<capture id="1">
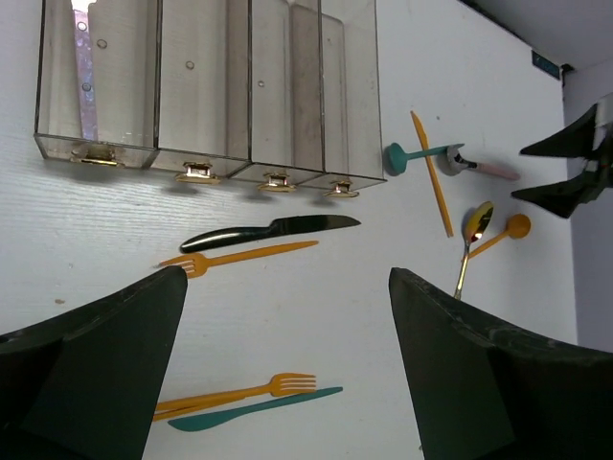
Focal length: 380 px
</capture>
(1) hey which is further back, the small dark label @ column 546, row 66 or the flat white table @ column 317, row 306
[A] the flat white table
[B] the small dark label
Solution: B
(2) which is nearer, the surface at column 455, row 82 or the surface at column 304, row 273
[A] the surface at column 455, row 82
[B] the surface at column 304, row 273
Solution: B
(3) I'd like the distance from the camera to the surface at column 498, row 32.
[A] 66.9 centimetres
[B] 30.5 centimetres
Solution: A
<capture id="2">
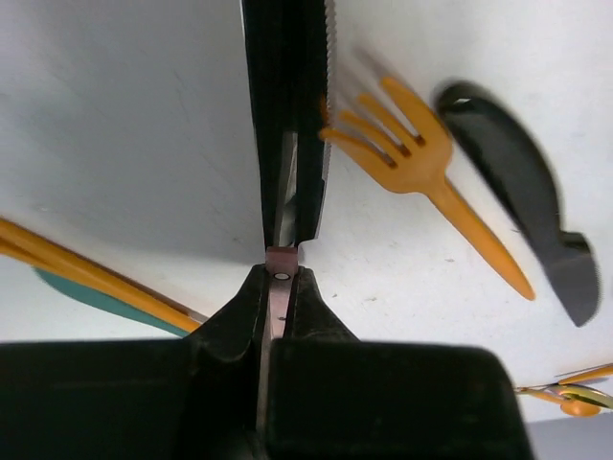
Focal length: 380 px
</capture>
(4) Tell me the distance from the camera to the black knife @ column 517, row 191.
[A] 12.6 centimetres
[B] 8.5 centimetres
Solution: A
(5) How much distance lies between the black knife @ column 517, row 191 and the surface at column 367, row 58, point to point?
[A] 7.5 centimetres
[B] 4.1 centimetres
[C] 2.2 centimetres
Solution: A
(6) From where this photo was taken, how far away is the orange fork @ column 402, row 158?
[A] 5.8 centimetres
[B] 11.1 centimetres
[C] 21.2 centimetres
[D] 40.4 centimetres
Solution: B
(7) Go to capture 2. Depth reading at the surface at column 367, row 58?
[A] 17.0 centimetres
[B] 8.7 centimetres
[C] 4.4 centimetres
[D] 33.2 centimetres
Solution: B
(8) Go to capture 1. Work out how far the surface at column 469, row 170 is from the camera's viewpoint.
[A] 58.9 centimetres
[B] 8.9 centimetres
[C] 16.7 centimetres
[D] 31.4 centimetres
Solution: A
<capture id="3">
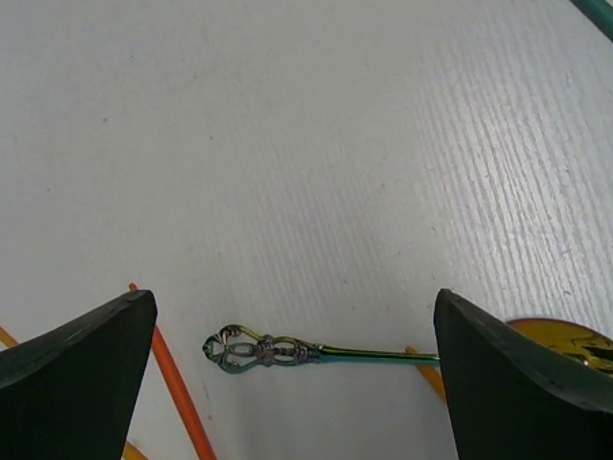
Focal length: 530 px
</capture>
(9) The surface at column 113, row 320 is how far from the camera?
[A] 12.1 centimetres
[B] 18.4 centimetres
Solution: A
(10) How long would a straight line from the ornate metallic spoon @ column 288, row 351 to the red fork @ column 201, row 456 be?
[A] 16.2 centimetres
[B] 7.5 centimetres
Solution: B
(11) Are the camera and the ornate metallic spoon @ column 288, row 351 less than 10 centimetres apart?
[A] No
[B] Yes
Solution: A
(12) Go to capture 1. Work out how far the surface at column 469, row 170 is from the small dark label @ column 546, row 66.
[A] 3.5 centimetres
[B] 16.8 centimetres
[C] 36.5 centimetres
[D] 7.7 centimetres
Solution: C
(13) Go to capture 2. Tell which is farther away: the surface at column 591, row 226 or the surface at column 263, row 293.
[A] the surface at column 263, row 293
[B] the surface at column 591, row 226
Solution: B
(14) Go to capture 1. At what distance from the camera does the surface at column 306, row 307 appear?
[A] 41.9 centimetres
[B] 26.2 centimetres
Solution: A
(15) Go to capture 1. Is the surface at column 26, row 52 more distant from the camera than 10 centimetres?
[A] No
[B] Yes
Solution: B
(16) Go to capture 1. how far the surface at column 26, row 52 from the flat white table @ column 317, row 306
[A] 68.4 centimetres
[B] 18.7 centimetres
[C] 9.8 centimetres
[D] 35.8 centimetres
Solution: D
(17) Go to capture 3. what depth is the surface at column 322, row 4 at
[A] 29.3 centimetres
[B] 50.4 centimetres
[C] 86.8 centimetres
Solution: A
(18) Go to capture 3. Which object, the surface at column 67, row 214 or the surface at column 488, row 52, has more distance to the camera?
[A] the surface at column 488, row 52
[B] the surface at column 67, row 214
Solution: B
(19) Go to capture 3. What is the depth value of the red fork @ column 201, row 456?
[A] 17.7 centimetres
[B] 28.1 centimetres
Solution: B
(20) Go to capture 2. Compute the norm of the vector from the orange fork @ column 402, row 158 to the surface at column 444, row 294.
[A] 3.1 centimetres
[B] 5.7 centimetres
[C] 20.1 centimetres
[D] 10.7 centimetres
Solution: D
